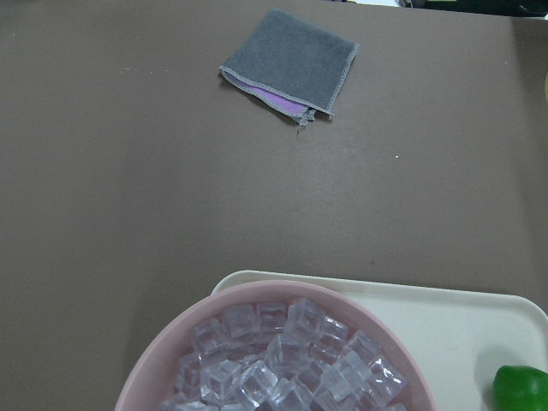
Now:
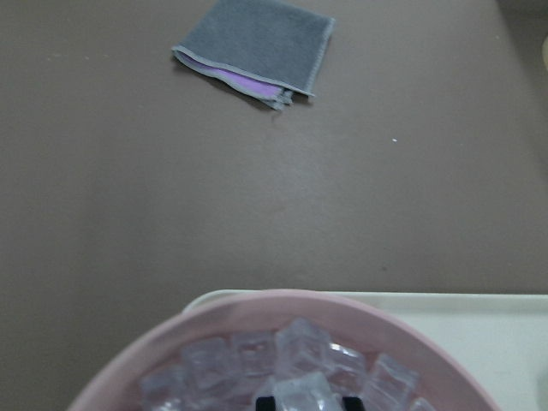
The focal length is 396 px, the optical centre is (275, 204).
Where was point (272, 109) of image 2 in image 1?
[298, 124]
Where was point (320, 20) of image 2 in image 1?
[346, 45]
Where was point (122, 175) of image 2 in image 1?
[178, 174]
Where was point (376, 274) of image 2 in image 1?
[365, 266]
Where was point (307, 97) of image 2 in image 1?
[328, 115]
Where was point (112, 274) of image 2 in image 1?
[170, 251]
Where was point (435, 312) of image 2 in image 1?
[407, 299]
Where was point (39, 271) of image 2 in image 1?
[119, 244]
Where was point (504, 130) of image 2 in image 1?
[494, 153]
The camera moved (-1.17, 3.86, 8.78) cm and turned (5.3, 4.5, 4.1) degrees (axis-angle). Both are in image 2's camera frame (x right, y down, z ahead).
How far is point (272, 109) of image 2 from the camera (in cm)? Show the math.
In image 1: (298, 124)
Lens distortion: small
Without the rotation = (298, 124) rotated by (-5.3, -4.5, -4.1) degrees = (262, 161)
Parallax in y = 161 - 109 = 52 px
Pixels from centre = 161 - 204 = -43 px
Depth = (focal length * move down - pixels from centre * move ahead) / parallax = (396 * 3.86 - (-43) * 8.78) / 52 = (1528.56 - (-377.54)) / 52 = 1906.1 / 52 = 36.7 cm
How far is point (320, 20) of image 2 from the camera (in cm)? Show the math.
In image 1: (346, 45)
Lens distortion: small
Without the rotation = (346, 45) rotated by (-5.3, -4.5, -4.1) degrees = (303, 84)
Parallax in y = 84 - 20 = 64 px
Pixels from centre = 84 - 204 = -120 px
Depth = (focal length * move down - pixels from centre * move ahead) / parallax = (396 * 3.86 - (-120) * 8.78) / 64 = (1528.56 - (-1053.6)) / 64 = 2582.16 / 64 = 40.3 cm
